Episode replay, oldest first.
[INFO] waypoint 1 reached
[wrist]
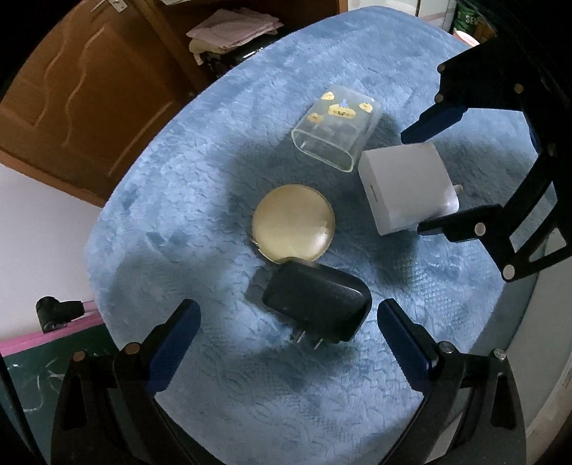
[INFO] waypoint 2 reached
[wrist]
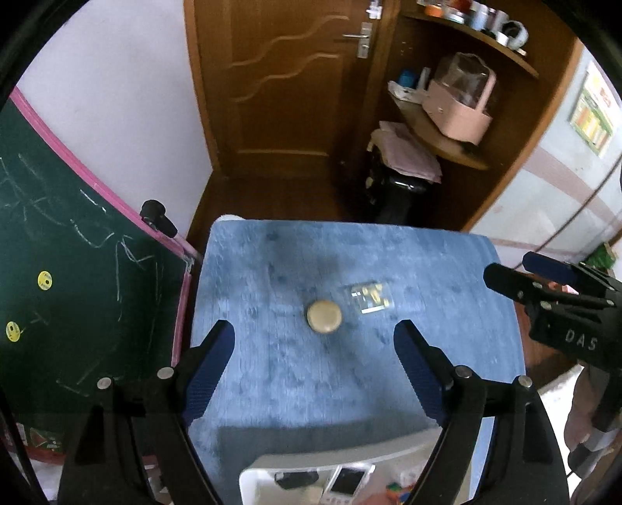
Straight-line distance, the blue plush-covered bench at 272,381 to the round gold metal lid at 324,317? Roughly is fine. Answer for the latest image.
12 cm
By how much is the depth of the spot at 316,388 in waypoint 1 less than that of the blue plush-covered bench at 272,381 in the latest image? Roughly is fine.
19 cm
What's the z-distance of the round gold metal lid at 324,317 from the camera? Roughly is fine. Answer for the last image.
35 cm
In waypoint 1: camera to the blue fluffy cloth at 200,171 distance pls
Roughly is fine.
17 cm
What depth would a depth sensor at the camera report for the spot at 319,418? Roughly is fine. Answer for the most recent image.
29 cm
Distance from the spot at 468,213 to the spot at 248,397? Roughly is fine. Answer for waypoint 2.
91 cm
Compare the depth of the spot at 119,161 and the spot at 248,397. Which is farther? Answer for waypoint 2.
The spot at 119,161
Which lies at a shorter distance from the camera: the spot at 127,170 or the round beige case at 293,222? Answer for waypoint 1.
The round beige case at 293,222
